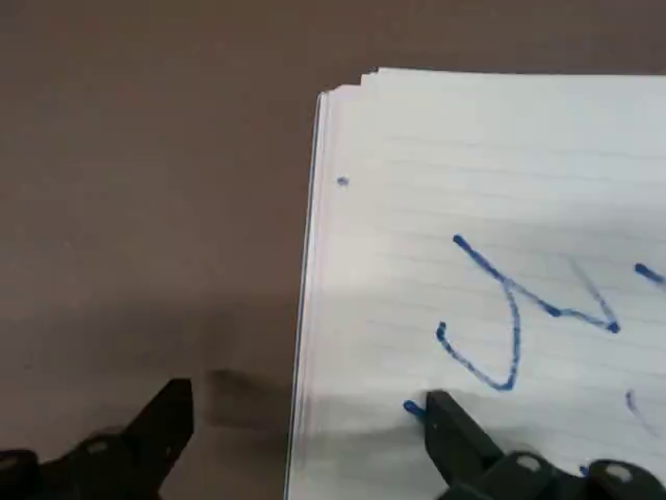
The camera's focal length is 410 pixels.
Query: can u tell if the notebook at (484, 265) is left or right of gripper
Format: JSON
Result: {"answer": "right"}
